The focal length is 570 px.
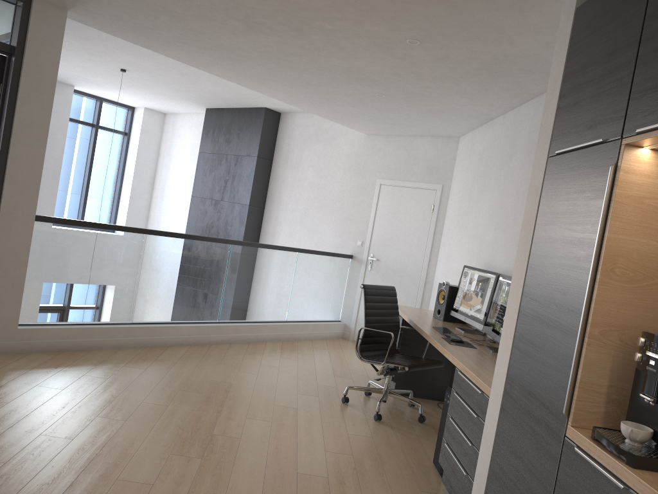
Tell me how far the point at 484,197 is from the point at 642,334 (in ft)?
11.5

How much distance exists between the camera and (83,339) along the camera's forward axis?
4.88m

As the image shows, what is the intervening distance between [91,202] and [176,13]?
24.2 ft

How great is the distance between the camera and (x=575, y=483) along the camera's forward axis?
195 centimetres

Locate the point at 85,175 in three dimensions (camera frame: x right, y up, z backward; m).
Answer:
(-4.42, 1.30, -10.35)

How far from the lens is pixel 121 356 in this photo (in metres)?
4.91

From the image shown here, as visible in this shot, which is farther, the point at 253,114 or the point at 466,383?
the point at 253,114

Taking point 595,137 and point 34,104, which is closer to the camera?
point 595,137

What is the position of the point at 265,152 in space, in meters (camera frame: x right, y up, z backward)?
(-0.96, 1.43, -8.59)

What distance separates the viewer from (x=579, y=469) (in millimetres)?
1945

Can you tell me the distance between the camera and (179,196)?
406 inches

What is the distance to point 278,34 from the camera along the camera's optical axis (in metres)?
4.07

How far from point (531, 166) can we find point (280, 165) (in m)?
4.86

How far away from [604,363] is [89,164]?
32.8ft

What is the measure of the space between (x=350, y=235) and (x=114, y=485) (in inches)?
204

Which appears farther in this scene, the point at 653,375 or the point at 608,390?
the point at 608,390

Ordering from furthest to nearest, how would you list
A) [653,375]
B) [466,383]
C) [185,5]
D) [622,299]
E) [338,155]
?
[338,155], [185,5], [466,383], [622,299], [653,375]

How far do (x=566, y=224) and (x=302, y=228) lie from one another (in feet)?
19.7

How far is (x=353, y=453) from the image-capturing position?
3.66 meters

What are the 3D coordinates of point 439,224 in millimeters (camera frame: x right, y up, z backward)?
(1298, 261, -6711)

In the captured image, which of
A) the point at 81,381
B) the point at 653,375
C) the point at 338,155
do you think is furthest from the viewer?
the point at 338,155

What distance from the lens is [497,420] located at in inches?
106

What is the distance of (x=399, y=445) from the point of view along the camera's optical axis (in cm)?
396
